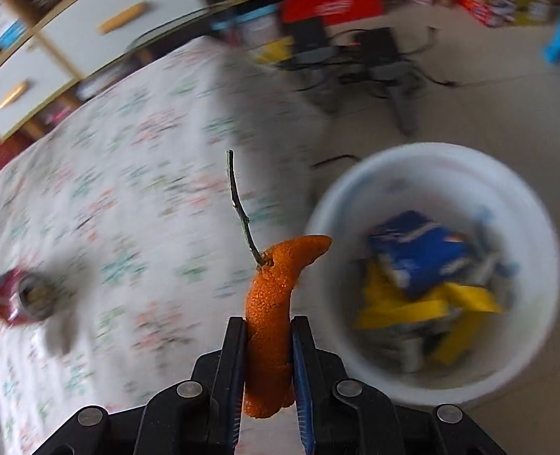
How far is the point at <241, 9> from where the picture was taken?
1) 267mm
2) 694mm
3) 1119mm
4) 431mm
2
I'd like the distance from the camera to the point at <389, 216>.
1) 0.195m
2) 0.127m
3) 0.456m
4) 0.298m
4
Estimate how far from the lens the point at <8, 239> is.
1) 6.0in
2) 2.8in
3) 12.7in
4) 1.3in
3
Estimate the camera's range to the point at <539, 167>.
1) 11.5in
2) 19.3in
2
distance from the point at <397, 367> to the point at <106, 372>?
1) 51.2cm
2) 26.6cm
2
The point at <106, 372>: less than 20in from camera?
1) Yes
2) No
1
